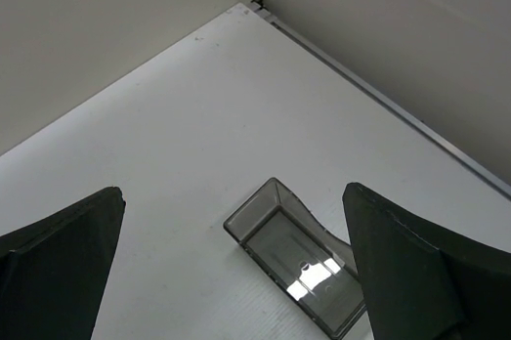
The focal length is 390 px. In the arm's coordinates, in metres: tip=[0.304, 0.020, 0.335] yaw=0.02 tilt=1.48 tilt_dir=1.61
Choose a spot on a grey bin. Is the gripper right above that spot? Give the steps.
Grey bin: pixel (298, 260)
Where the gripper would land: (302, 329)
Offset right in the image ≈ 0.002 m
Offset up in the image ≈ 0.072 m
Image right, in the arm's axes = (cos(yaw), sin(yaw)) = (cos(0.02), sin(0.02)) = (1.000, 0.020)
Image up, in the arm's axes = (-sin(yaw), cos(yaw)) = (-0.020, 1.000)
Move = offset right · image right + offset up · image up = 0.002 · (1.000, 0.020) + 0.072 · (-0.020, 1.000) = (0.001, 0.072) m
New position = tip + move = (0.304, 0.020) + (0.001, 0.072) = (0.305, 0.092) m
Distance to move = √(0.001² + 0.072²) = 0.072 m
Lined up (within 0.02 m)? 0.072 ≥ 0.02, so no
